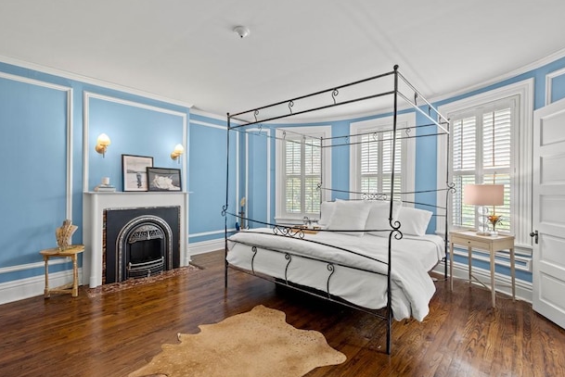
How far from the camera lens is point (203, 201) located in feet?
18.0

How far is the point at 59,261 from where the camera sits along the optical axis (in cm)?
353

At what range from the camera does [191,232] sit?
5.30 meters

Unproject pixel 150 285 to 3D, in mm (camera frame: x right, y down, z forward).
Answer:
(-1721, 1270, 3715)

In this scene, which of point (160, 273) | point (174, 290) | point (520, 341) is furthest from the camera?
point (160, 273)

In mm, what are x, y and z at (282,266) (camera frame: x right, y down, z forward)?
(-2, 828, 3048)

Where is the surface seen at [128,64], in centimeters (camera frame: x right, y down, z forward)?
(-180, -145, 329)

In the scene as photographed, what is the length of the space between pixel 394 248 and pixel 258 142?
12.8ft

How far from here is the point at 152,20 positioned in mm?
2412

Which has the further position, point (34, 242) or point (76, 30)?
point (34, 242)

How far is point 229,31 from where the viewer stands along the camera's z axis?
2594mm

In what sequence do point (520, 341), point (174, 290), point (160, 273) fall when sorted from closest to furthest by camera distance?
1. point (520, 341)
2. point (174, 290)
3. point (160, 273)

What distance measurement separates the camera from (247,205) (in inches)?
241

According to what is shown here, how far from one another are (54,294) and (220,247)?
110 inches

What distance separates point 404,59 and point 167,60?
2645 millimetres

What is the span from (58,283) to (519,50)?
5853 millimetres

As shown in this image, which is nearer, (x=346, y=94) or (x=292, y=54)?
(x=292, y=54)

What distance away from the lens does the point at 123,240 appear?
3.88 meters

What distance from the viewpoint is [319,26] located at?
2505 millimetres

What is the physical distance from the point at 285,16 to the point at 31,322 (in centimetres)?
364

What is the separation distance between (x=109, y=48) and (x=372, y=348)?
3.75m

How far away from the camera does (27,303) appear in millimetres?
3132

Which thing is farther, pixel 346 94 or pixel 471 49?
pixel 346 94
